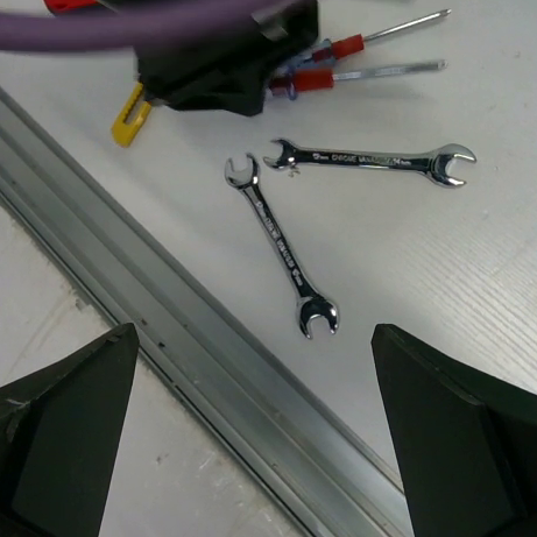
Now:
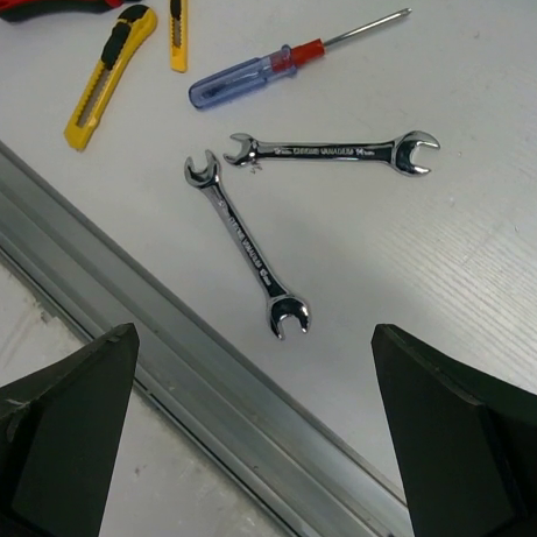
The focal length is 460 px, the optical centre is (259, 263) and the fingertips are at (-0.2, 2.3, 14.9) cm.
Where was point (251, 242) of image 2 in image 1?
[286, 243]
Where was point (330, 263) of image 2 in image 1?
[361, 268]
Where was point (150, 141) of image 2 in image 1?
[193, 141]
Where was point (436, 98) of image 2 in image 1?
[474, 113]
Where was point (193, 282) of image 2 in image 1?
[226, 279]
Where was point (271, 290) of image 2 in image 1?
[302, 290]
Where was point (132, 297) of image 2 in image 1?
[164, 291]
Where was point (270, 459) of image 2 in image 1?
[290, 457]
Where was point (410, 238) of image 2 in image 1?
[442, 247]
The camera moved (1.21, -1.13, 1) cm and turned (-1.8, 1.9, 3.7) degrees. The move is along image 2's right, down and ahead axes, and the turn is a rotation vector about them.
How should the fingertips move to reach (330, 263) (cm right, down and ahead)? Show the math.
Same point in image 1: (361, 268)
Lens distortion: small
Corrected for the turn = (361, 268) rotated by (1.8, -1.9, -3.7) degrees = (345, 248)
Disparity in x = 345 - 330 = 15 px
Pixels from centre = 345 - 259 = 86 px
Depth = (focal length * move right - pixels from centre * move ahead) / disparity = (460 * 1.21 - 86 * 1) / 15 = (556.6 - 86) / 15 = 470.6 / 15 = 31.4 cm
Right of the camera = (x - centre x) * depth / focal length = (330 - 259) * 31.4 / 460 = 4.8 cm
Down from the camera = (y - centre y) * depth / focal length = (263 - 263) * 31.4 / 460 = 0.0 cm
From the fingertips = (right, down, depth) - fingertips = (4.8, 0.0, 31.4) - (-0.2, 2.3, 14.9) = (5.0, -2.3, 16.5) cm
If I closed now, would that point be between the fingertips? no
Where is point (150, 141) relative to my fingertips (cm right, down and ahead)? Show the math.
Same point in image 1: (193, 141)
Lens distortion: small
Corrected for the turn = (193, 141) rotated by (1.8, -1.9, -3.7) degrees = (168, 130)
Disparity in x = 168 - 150 = 18 px
Pixels from centre = 168 - 259 = -91 px
Depth = (focal length * move right - pixels from centre * move ahead) / disparity = (460 * 1.21 - (-91) * 1) / 18 = (556.6 - (-91)) / 18 = 647.6 / 18 = 36.0 cm
Right of the camera = (x - centre x) * depth / focal length = (150 - 259) * 36.0 / 460 = -8.5 cm
Down from the camera = (y - centre y) * depth / focal length = (141 - 263) * 36.0 / 460 = -9.5 cm
From the fingertips = (right, down, depth) - fingertips = (-8.5, -9.5, 36.0) - (-0.2, 2.3, 14.9) = (-8.3, -11.8, 21.1) cm
If I closed now, would that point be between the fingertips? no
